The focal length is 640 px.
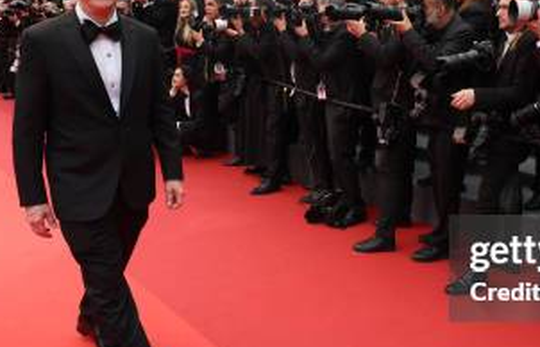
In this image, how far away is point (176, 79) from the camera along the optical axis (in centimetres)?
609

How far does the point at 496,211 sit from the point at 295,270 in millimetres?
1175

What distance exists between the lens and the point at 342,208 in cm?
442

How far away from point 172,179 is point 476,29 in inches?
79.6

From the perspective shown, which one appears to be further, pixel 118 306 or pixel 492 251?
pixel 492 251

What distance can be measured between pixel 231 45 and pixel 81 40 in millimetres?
3362

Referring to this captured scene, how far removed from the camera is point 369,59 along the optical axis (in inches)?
162

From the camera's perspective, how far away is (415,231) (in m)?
4.29

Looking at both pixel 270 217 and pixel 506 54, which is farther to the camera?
pixel 270 217

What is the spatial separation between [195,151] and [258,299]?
129 inches

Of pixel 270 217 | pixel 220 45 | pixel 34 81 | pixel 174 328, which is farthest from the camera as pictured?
pixel 220 45

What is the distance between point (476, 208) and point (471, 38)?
0.98 meters

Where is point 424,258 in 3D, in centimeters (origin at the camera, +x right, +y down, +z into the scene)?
(92, 50, 375)

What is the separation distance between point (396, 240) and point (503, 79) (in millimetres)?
1290

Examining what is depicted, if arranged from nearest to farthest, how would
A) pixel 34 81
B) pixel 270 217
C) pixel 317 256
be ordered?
pixel 34 81 → pixel 317 256 → pixel 270 217

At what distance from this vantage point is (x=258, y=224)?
14.7ft

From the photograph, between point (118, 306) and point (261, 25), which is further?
point (261, 25)

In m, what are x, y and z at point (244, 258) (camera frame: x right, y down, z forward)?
(-0.14, 0.50, 3.89)

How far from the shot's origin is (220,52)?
5.53 metres

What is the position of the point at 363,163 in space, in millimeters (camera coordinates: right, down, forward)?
(670, -70, 4530)

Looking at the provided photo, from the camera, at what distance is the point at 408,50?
3.58 m

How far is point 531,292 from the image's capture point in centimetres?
332

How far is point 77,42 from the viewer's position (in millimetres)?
2242
